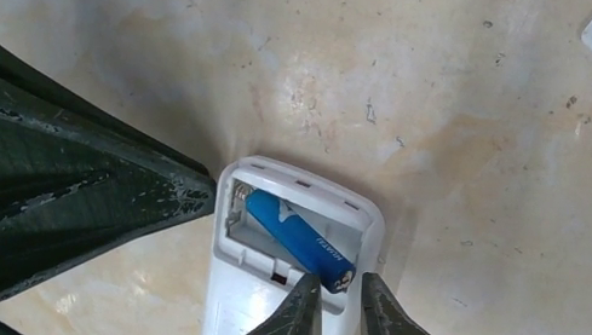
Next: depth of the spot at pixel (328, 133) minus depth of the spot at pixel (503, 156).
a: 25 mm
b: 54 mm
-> a
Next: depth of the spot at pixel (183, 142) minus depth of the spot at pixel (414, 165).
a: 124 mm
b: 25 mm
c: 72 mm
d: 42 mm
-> d
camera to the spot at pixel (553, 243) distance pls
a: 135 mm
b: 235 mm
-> a
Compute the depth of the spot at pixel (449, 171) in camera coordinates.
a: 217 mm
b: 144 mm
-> b
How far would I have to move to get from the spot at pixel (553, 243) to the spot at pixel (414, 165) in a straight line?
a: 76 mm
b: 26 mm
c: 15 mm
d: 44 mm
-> d
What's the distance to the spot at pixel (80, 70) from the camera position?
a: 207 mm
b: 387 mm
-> a
